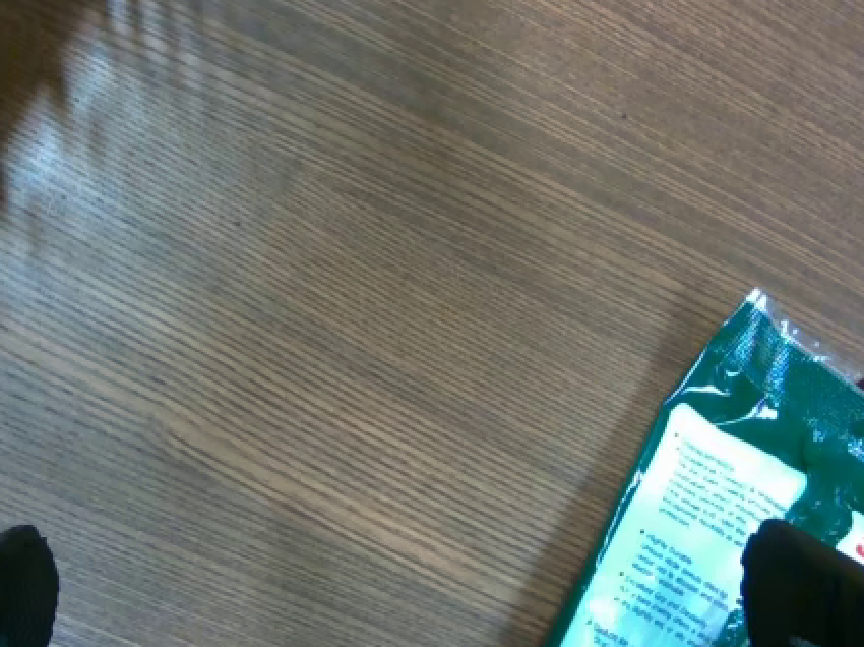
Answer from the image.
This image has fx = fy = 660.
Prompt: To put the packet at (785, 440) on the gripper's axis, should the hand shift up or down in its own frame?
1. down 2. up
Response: 1.

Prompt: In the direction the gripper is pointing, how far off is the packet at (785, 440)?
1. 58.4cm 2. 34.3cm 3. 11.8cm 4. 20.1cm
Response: 3.

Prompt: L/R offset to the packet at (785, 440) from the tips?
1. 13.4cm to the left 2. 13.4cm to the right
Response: 2.

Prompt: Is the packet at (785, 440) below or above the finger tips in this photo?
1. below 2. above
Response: 2.

